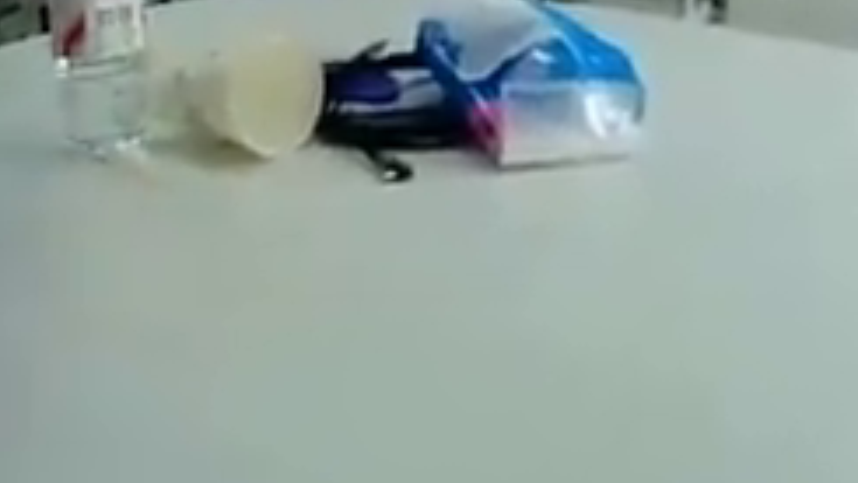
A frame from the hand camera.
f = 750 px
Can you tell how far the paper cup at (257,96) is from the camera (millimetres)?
420 millimetres
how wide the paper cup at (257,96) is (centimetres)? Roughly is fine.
8 centimetres
